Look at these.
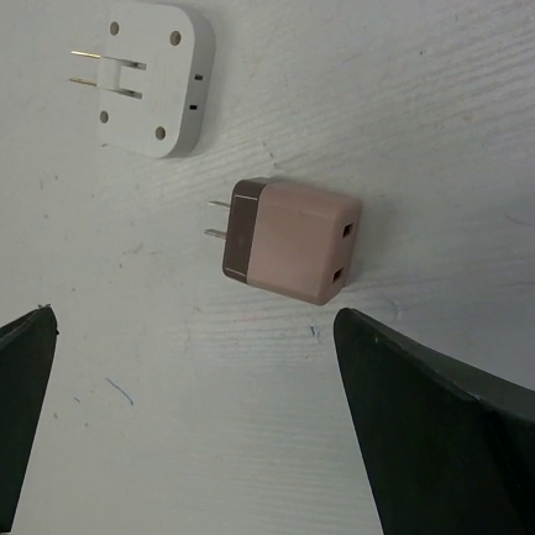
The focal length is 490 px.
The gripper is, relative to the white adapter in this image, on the right.
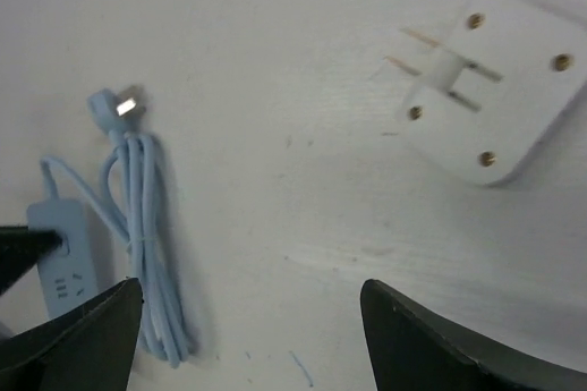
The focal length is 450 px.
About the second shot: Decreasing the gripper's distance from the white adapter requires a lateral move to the right.
